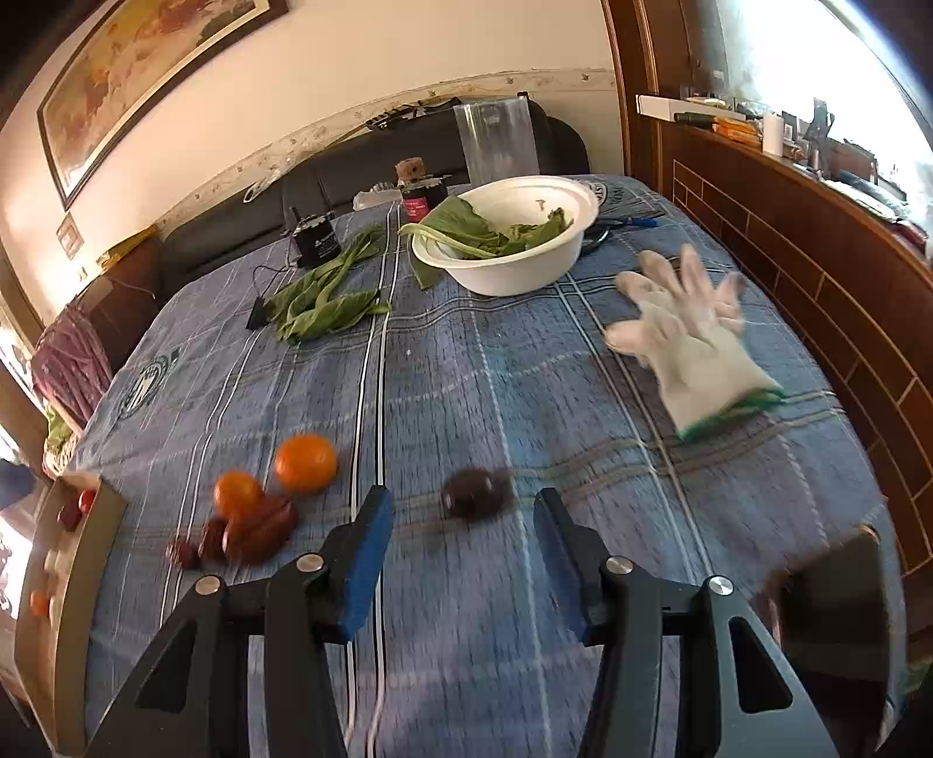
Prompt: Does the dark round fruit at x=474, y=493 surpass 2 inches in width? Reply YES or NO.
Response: NO

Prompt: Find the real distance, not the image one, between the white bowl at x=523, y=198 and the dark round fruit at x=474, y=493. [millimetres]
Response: 269 millimetres

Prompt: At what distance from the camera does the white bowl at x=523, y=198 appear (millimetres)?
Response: 287 millimetres

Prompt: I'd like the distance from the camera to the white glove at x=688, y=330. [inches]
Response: 7.0 inches

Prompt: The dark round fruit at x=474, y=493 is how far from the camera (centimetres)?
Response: 15.1 centimetres

